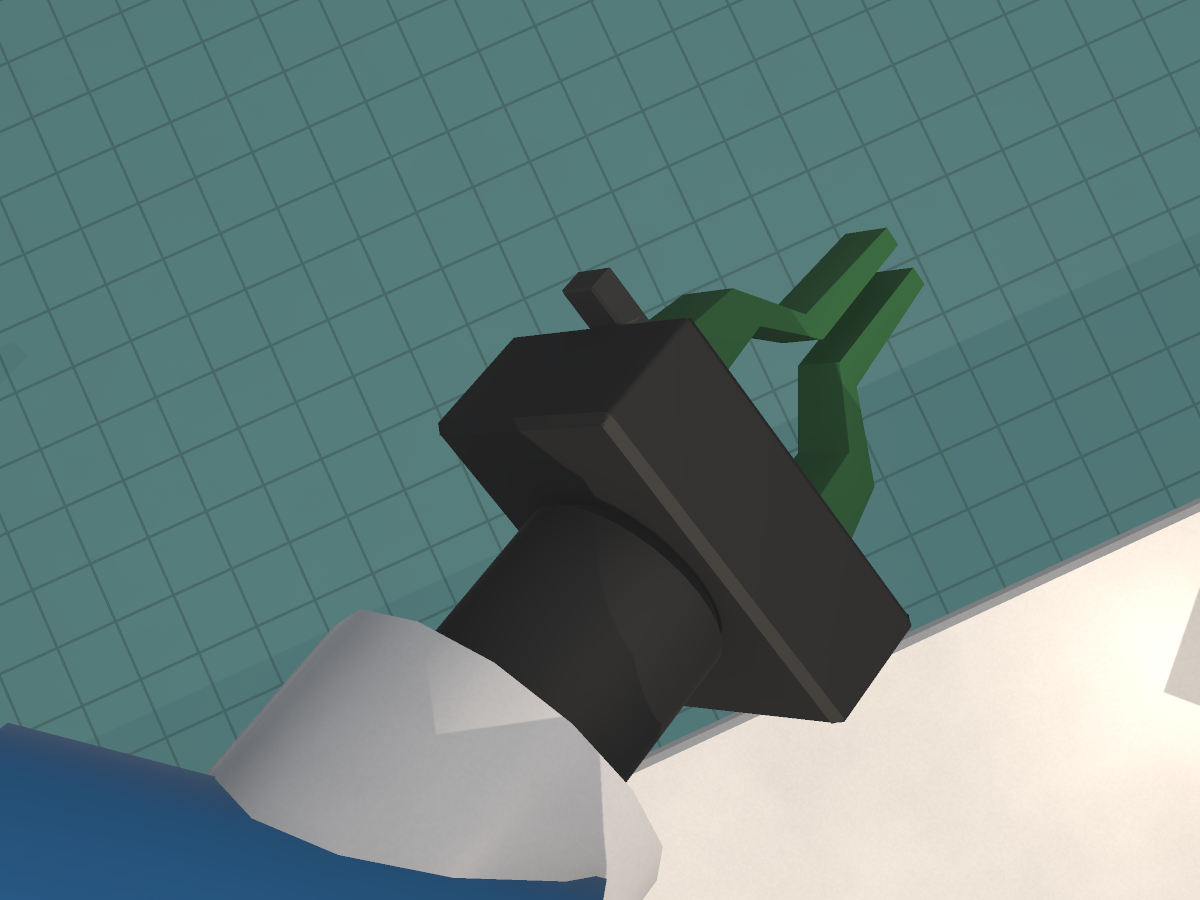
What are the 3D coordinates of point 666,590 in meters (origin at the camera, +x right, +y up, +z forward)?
(0.011, -0.024, 0.372)

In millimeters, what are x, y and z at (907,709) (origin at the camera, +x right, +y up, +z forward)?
(80, -68, 568)

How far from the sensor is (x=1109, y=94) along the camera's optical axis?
1284mm

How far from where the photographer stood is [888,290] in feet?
1.404

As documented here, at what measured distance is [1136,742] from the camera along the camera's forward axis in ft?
1.861

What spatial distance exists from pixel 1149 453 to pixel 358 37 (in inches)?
20.60

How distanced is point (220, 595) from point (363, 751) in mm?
938

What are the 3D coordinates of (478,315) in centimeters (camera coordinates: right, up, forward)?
(-7.1, 7.9, 127.2)

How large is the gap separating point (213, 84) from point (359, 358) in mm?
185

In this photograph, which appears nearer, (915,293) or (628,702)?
(628,702)

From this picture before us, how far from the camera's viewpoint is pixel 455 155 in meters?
1.281

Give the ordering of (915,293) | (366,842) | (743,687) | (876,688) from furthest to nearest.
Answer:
(876,688) → (915,293) → (743,687) → (366,842)

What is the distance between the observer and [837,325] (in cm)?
42.9

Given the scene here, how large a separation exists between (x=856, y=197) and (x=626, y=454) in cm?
94.0

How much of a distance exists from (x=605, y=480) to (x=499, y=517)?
0.891 m

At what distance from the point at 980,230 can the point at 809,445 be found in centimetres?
88.0

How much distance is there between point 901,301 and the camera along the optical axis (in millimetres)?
427

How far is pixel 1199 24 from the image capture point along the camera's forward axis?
128.8 centimetres

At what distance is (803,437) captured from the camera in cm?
42.6

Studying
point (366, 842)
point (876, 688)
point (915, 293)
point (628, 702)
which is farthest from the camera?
point (876, 688)

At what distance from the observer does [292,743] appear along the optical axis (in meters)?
0.343

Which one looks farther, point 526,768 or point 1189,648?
point 1189,648
